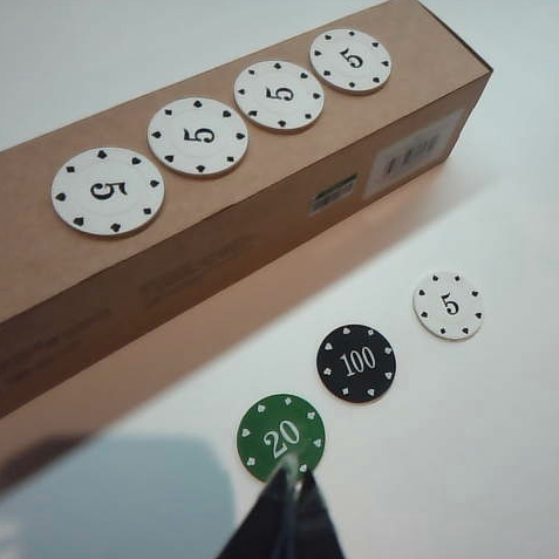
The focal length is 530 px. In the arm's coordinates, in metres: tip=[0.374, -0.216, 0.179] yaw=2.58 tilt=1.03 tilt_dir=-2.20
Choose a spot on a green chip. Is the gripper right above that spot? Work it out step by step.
Green chip: pixel (283, 424)
Where the gripper would land: (276, 545)
Error right in the image: about -0.002 m
Error up in the image: about 0.047 m
Image right, in the arm's axes = (cos(yaw), sin(yaw)) = (cos(2.58), sin(2.58)) = (-0.846, 0.533)
Image up, in the arm's axes = (-sin(yaw), cos(yaw)) = (-0.533, -0.846)
Move = error right * image right + error up * image up = -0.002 * (-0.846, 0.533) + 0.047 * (-0.533, -0.846) = (-0.023, -0.041) m
Target = tip + move = (0.374, -0.216) + (-0.023, -0.041) = (0.351, -0.257) m
Distance to move = sqrt((-0.023)^2 + (-0.041)^2) = 0.047 m
Lined up (within 0.02 m)? 0.047 >= 0.02, so no
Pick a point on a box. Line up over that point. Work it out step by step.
Box: pixel (56, 295)
Where the gripper would land: (276, 545)
Error right in the image: about -0.080 m
Error up in the image: about 0.068 m
Image right, in the arm's axes = (cos(yaw), sin(yaw)) = (cos(2.58), sin(2.58)) = (-0.846, 0.533)
Image up, in the arm's axes = (-sin(yaw), cos(yaw)) = (-0.533, -0.846)
Move = error right * image right + error up * image up = -0.080 * (-0.846, 0.533) + 0.068 * (-0.533, -0.846) = (0.031, -0.100) m
Target = tip + move = (0.374, -0.216) + (0.031, -0.100) = (0.405, -0.316) m
Distance to move = sqrt(0.031^2 + (-0.100)^2) = 0.105 m
Lined up already (within 0.02 m)? 0.105 >= 0.02, so no
